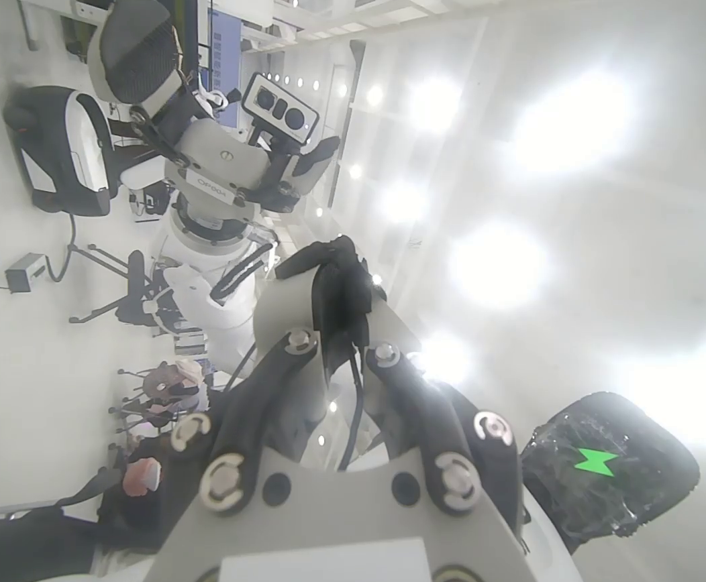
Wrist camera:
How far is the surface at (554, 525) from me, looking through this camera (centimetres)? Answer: 44.1
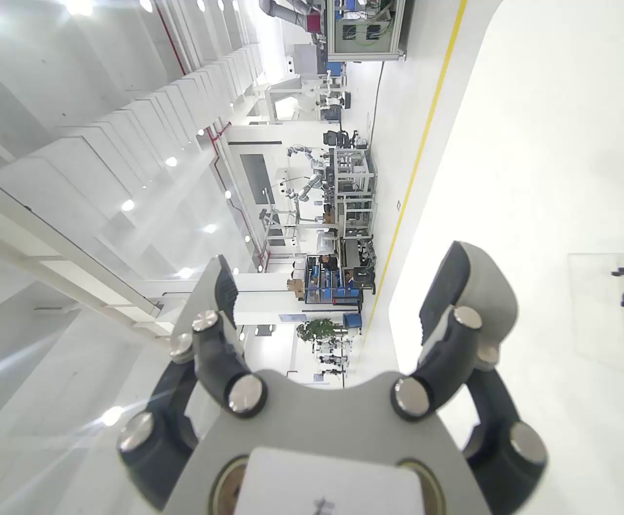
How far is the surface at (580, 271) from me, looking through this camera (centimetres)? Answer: 22.5
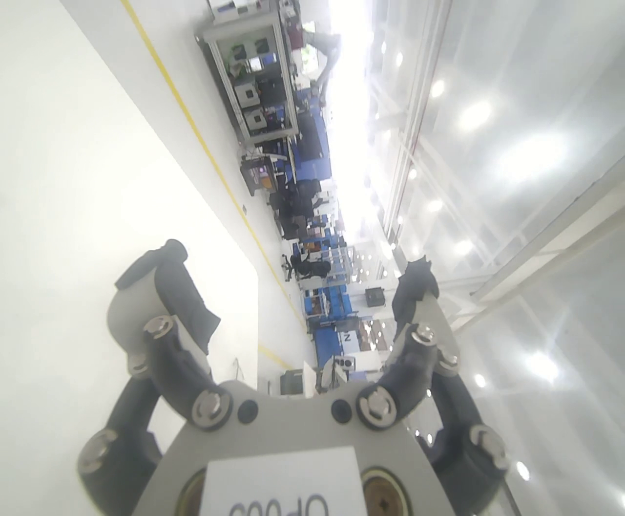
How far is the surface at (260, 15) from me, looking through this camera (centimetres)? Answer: 226.5
